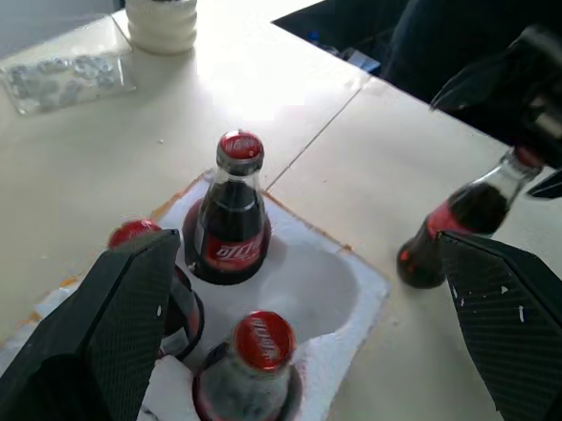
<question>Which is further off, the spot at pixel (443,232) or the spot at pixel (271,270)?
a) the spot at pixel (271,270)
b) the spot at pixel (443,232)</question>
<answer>a) the spot at pixel (271,270)</answer>
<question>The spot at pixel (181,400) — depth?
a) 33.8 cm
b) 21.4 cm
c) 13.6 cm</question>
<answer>b) 21.4 cm</answer>
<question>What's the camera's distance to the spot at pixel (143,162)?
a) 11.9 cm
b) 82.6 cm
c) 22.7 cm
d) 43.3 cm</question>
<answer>d) 43.3 cm</answer>
